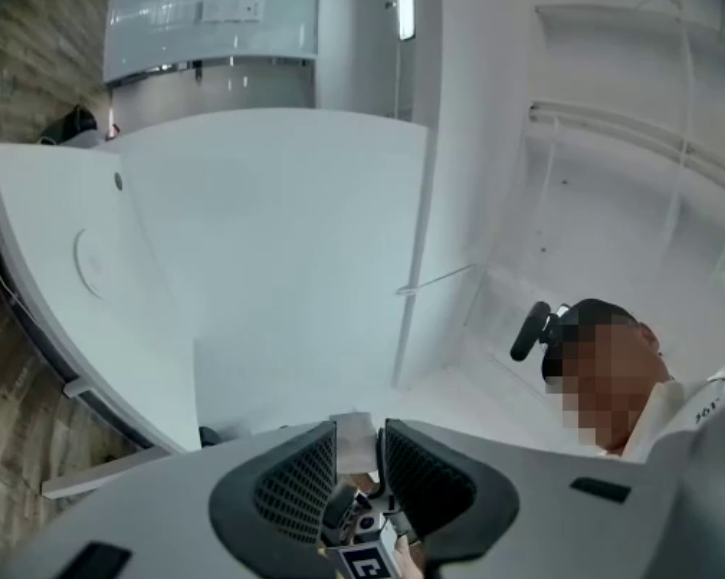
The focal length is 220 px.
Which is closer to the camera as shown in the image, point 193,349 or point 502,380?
point 193,349

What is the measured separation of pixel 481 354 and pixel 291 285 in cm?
213.5

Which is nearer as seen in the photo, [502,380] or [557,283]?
[557,283]

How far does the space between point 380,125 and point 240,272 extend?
2.945 feet

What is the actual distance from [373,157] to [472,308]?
5.945 feet

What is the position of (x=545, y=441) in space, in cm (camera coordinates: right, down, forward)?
(206.0, 165.5, 163.1)

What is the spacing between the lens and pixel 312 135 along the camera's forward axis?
766 mm

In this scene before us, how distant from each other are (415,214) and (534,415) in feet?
7.854

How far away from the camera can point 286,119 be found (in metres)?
0.688

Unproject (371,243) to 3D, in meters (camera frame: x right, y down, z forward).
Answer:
(0.050, -0.247, 1.156)

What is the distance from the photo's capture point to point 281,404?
4.292ft

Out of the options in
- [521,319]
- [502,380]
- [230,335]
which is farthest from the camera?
[502,380]

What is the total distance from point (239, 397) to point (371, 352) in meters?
0.962

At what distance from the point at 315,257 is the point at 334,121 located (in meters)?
0.599

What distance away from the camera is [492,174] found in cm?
138.5

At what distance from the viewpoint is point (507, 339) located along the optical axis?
6.250 ft

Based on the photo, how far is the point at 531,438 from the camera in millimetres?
1732

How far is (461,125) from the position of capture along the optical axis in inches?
40.88

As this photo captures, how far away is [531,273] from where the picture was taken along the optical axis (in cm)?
168.6

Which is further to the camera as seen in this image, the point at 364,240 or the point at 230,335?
the point at 364,240

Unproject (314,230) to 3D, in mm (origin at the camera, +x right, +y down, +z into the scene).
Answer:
(-214, -266, 953)

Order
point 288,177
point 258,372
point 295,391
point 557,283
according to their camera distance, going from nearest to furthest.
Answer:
point 288,177, point 258,372, point 295,391, point 557,283

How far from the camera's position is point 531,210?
1.574 meters
